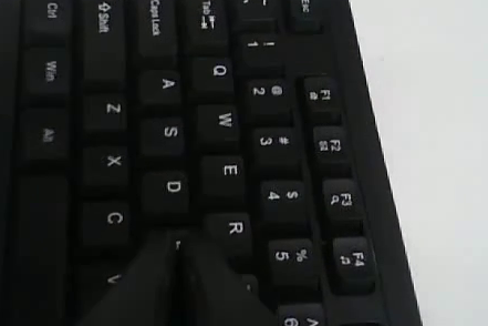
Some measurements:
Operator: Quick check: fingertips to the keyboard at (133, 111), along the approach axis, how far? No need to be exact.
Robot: 0.08 m.
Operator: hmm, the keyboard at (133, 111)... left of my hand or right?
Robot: Left.
